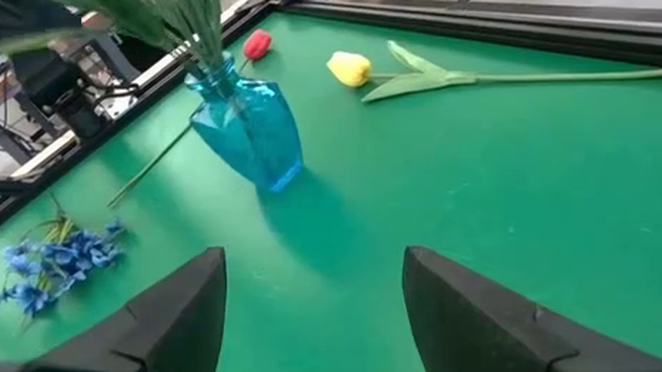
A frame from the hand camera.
<question>If the blue vase at pixel (241, 120) had been mistakenly moved to exactly where the yellow bud at pixel (350, 64) is, which way would it need to go back in the image, left or right?</question>
<answer>left</answer>
<question>Horizontally in the camera view, the space between the blue vase at pixel (241, 120) and the yellow bud at pixel (350, 64) lies on which side of the blue vase at pixel (241, 120), left or right?</question>
<answer>right</answer>
